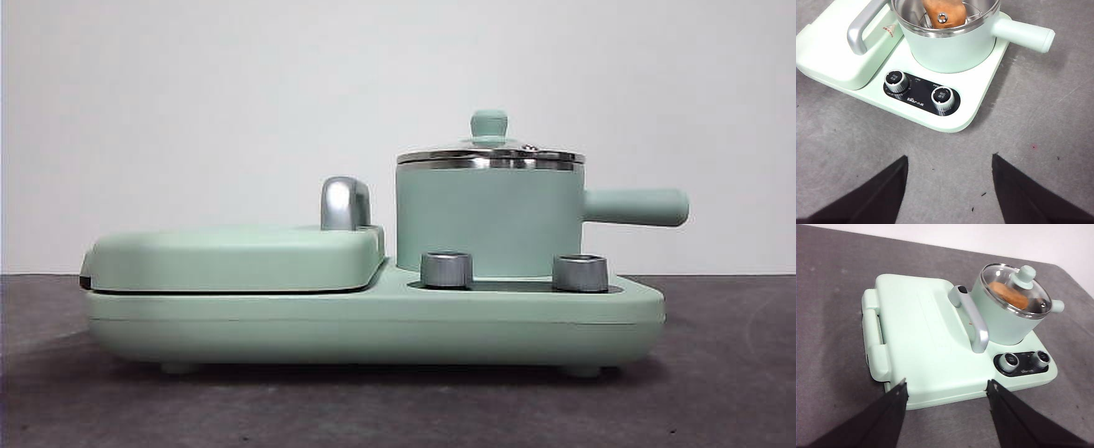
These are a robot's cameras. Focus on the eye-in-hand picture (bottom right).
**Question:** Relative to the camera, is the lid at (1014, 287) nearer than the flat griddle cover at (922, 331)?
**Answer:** no

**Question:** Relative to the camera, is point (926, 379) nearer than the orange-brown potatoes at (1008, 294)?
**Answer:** yes

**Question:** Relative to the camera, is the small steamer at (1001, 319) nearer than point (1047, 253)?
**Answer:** yes

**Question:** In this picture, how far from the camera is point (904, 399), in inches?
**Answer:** Point (904, 399) appears at a camera distance of 4.5in.

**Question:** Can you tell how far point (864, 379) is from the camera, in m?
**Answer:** The distance between the lens and point (864, 379) is 0.352m.

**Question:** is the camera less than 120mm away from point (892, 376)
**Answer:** no

